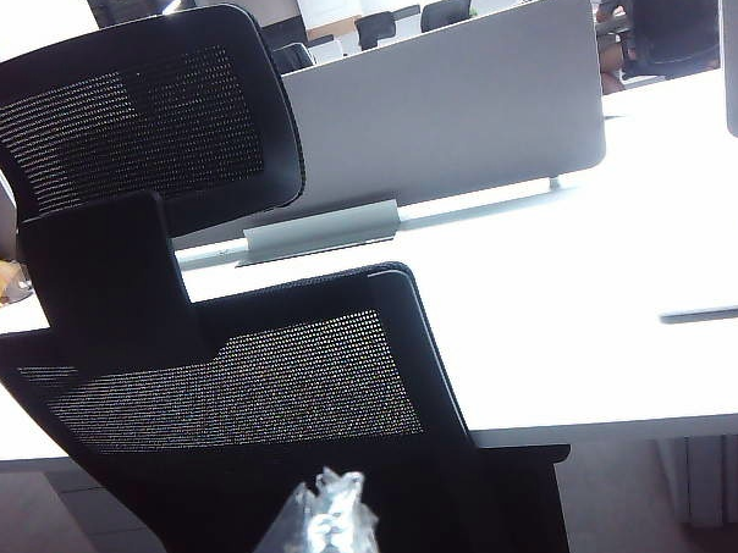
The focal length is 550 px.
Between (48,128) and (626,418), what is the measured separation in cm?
55.9

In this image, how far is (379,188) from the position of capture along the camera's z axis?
47.32 inches

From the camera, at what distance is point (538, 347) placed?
0.66 m

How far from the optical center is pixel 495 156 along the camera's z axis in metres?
1.12

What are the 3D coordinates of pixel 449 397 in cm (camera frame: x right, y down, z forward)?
(7.1, 10.7, 49.2)

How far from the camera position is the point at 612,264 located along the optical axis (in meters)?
0.79

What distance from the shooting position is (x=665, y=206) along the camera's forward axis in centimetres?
90.8

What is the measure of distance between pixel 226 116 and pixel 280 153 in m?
0.05

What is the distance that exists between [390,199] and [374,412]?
76.1 cm

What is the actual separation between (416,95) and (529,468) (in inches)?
29.12

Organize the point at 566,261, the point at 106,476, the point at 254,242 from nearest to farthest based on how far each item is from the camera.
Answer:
1. the point at 106,476
2. the point at 566,261
3. the point at 254,242

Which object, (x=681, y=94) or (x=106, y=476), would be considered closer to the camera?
(x=106, y=476)

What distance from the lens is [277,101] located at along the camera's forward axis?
0.41 m

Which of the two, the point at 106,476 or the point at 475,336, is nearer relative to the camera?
the point at 106,476

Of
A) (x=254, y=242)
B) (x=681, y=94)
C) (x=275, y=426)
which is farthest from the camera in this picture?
(x=681, y=94)

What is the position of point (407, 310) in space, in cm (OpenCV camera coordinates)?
(3.0, 2.7, 43.7)

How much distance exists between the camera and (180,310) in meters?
0.42

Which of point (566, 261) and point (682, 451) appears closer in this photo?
point (566, 261)

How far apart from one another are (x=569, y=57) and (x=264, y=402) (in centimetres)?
85.7

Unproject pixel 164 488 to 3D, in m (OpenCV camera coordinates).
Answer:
(-0.230, 0.239, 0.628)

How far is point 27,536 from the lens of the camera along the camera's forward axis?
1765 millimetres

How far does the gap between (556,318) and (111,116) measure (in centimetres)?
54.5

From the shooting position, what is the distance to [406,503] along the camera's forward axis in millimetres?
585
